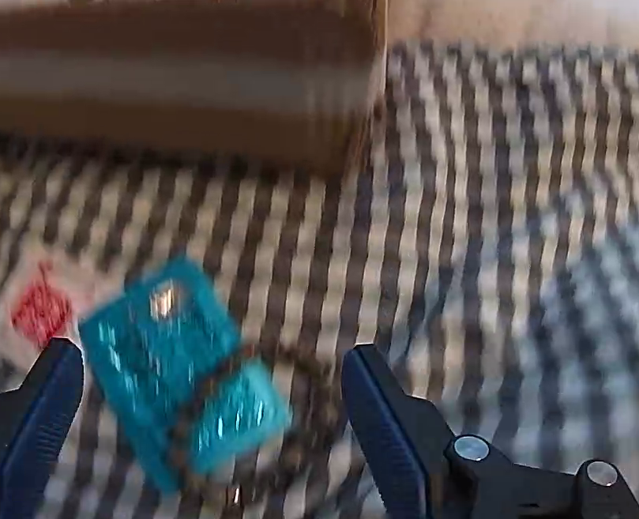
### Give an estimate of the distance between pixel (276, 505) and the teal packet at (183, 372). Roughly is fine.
Roughly 0.07m in a straight line.

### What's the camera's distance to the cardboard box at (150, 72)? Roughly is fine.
The depth is 0.18m.

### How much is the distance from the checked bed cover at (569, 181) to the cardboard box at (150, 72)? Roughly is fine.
They're about 0.23m apart.

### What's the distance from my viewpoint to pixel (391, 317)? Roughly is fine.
Maybe 0.23m.

